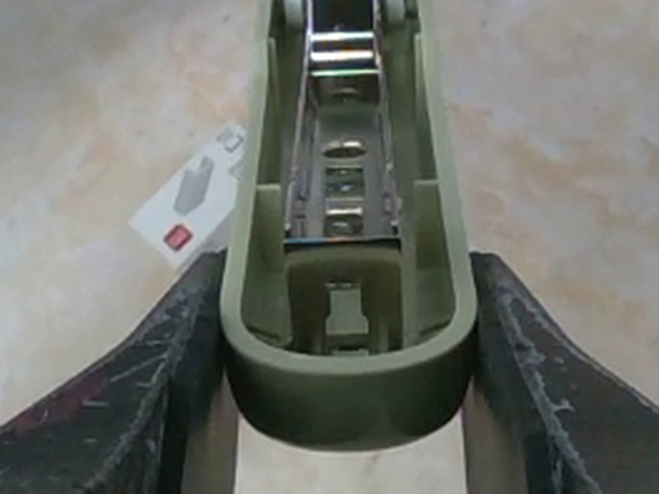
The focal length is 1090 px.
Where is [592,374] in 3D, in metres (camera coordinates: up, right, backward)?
(-0.012, 0.025, -0.102)

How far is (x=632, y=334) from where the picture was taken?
0.342 meters

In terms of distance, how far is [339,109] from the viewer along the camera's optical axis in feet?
0.555

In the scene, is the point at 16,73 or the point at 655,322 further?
the point at 16,73

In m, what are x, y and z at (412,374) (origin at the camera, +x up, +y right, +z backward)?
(-0.014, 0.009, -0.119)

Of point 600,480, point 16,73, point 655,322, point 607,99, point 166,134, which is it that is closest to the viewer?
point 600,480

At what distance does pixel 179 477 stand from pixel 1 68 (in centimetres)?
41.1

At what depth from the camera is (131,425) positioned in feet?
0.297

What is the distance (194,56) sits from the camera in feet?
1.465

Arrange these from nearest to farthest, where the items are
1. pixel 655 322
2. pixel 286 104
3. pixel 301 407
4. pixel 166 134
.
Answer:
pixel 301 407 < pixel 286 104 < pixel 655 322 < pixel 166 134

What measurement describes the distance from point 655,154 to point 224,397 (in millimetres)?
279

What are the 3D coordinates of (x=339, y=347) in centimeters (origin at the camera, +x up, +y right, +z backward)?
(-1.2, 0.1, -13.5)

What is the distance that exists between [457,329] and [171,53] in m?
0.349

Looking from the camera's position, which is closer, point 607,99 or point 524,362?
point 524,362

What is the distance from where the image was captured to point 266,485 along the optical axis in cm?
35.5

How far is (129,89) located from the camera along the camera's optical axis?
448 mm

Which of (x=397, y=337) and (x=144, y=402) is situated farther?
(x=397, y=337)

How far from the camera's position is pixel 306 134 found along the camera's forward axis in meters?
0.163

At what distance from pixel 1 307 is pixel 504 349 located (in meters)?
0.337

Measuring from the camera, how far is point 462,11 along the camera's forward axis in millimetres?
418

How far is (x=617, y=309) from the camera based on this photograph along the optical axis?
13.65 inches

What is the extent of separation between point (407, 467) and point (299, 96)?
20.0cm

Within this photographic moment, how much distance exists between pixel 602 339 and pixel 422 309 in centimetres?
22.6
